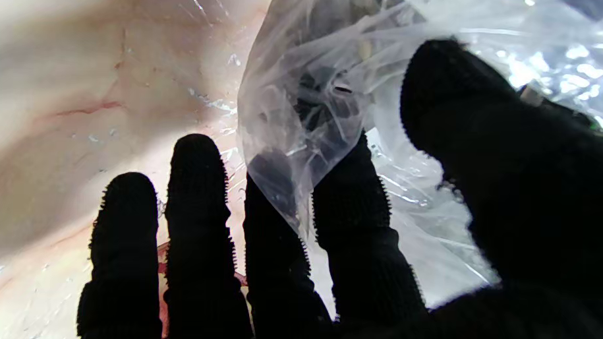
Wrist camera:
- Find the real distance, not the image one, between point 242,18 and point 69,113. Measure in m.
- Best guess: 0.153 metres.
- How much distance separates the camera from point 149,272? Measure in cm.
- Roughly 10.6 centimetres.
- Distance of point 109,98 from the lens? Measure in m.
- Its depth is about 0.171 metres.
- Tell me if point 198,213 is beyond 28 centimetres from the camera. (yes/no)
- No.
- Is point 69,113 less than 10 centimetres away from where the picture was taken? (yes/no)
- No.
